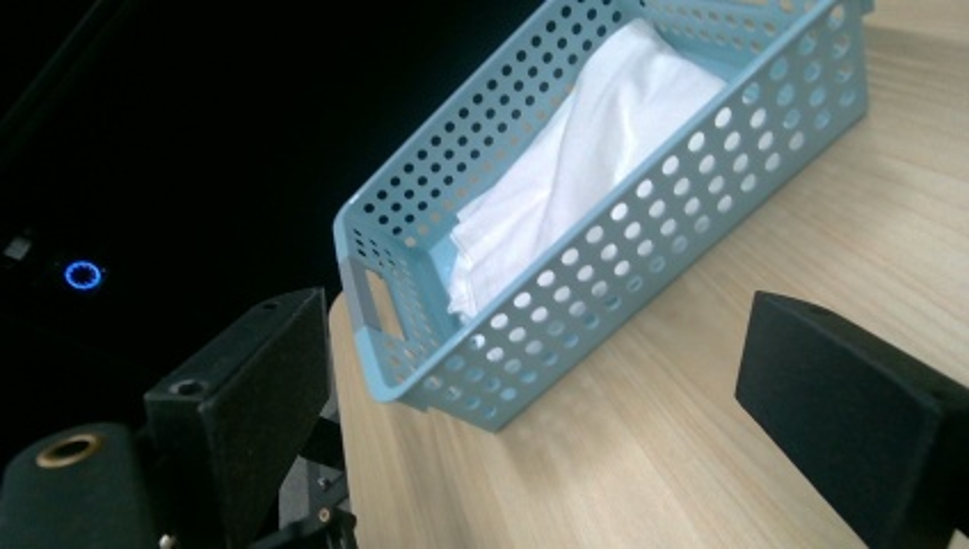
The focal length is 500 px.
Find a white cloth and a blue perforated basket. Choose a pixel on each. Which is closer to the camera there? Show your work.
White cloth: pixel (641, 90), depth ≈ 33.1 cm
Blue perforated basket: pixel (476, 369), depth ≈ 25.5 cm
Comparison: 25.5 < 33.1
Answer: blue perforated basket
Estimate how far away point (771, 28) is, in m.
0.28
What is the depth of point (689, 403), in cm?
23.4
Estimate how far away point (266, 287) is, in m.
1.13
